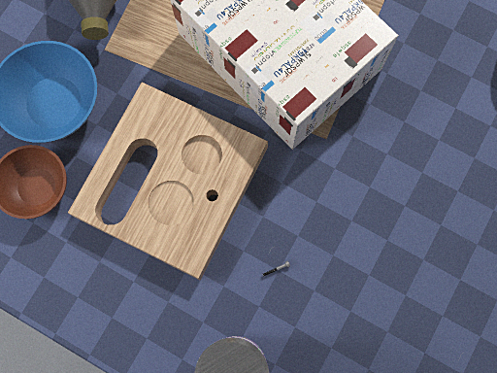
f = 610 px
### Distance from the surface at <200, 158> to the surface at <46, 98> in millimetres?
201 millimetres

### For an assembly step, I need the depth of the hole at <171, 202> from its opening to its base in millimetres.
3 millimetres

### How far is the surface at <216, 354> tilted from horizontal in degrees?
1 deg

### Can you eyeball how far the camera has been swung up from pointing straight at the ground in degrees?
13 deg

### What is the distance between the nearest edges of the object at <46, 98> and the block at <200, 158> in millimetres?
31 millimetres

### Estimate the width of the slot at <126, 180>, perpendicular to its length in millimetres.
35 millimetres

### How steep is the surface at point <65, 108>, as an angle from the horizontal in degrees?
0 deg

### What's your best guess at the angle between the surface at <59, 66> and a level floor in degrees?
46 deg

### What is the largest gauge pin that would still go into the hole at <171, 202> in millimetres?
50 millimetres

